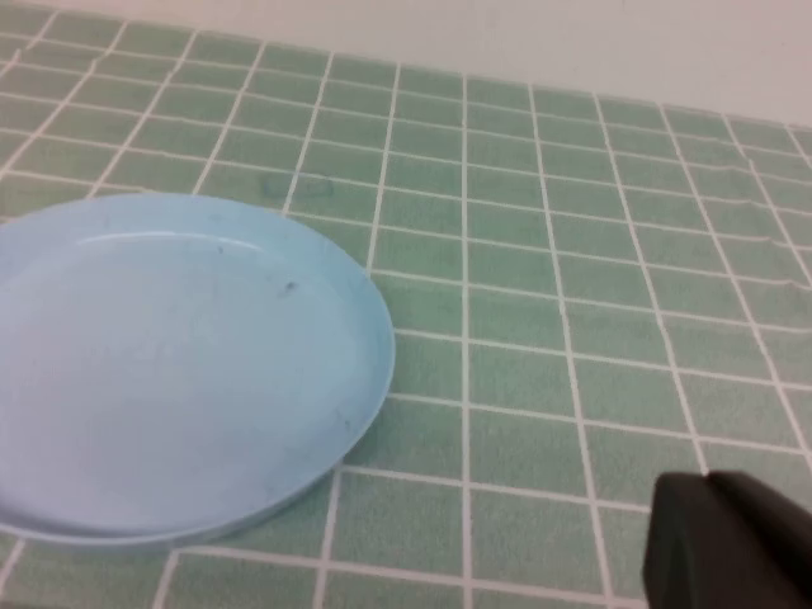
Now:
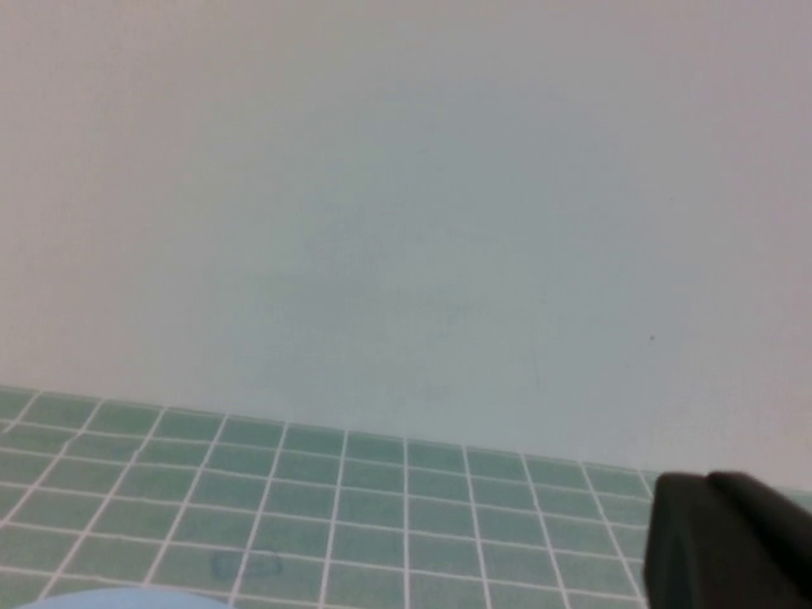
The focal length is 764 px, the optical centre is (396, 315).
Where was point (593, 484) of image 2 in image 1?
[671, 125]
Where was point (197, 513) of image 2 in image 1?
[240, 135]
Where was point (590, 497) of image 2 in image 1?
[667, 139]
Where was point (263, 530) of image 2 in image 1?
[311, 155]
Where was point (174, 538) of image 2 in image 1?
[218, 157]
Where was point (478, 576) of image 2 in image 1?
[541, 208]
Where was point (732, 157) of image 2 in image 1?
out of view
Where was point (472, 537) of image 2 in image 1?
[535, 172]
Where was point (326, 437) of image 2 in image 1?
[377, 68]
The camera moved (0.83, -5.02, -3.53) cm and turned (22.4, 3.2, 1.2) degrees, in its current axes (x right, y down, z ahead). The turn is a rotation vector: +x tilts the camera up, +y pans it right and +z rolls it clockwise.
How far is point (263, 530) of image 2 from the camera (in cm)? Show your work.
In image 1: (311, 155)
Lens distortion: small
Without the rotation = (311, 155) rotated by (-22.4, -3.2, -1.2) degrees = (267, 460)
Shift in y = 460 - 530 = -70 px
Pixels from centre = 460 - 315 = 145 px
Depth = (focal length · move down - pixels from centre · move ahead) / shift = (764 · (-5.02) - 145 · (-3.53)) / (-70) = (-3835.28 - (-511.85)) / (-70) = -3323.43 / (-70) = 47.5 cm
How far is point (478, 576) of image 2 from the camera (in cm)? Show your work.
In image 1: (541, 208)
Lens distortion: small
Without the rotation = (541, 208) rotated by (-22.4, -3.2, -1.2) degrees = (500, 509)
Shift in y = 509 - 576 = -67 px
Pixels from centre = 509 - 315 = 194 px
Depth = (focal length · move down - pixels from centre · move ahead) / shift = (764 · (-5.02) - 194 · (-3.53)) / (-67) = (-3835.28 - (-684.82)) / (-67) = -3150.46 / (-67) = 47.0 cm
